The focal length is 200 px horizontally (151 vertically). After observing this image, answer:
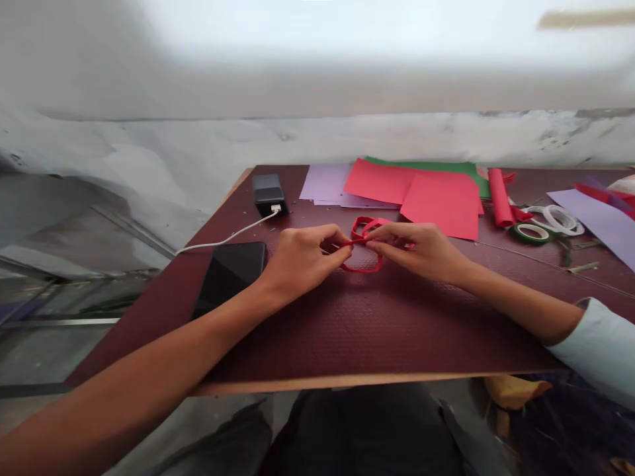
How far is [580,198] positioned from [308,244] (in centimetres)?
61.6

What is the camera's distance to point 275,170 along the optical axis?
1.908ft

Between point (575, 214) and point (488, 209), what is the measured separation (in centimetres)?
16.7

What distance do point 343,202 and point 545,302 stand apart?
36.9 cm

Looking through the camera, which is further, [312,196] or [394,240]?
[312,196]

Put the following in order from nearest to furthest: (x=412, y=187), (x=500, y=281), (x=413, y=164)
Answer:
(x=500, y=281)
(x=412, y=187)
(x=413, y=164)

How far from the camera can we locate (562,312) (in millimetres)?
167

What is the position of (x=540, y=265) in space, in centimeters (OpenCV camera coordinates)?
(35.6, 5.9, 27.5)

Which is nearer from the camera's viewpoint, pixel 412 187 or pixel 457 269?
pixel 457 269

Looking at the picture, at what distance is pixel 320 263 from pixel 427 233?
127 mm

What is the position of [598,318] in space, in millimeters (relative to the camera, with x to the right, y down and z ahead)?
(268, 103, 155)

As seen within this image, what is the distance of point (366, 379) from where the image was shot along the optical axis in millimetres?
205

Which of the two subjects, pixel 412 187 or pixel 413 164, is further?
pixel 413 164

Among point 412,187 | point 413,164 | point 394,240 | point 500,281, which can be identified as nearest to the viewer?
point 500,281

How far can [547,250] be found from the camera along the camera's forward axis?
11.71 inches

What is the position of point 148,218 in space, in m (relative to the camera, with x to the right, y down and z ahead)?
(-0.646, -0.100, 0.916)

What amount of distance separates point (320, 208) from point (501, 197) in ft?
1.247

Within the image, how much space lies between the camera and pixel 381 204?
424mm

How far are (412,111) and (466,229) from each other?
416mm

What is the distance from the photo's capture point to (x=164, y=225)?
0.953 m

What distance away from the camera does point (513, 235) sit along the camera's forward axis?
334 mm

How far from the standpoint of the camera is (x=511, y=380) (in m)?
0.662

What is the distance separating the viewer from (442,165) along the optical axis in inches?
21.20
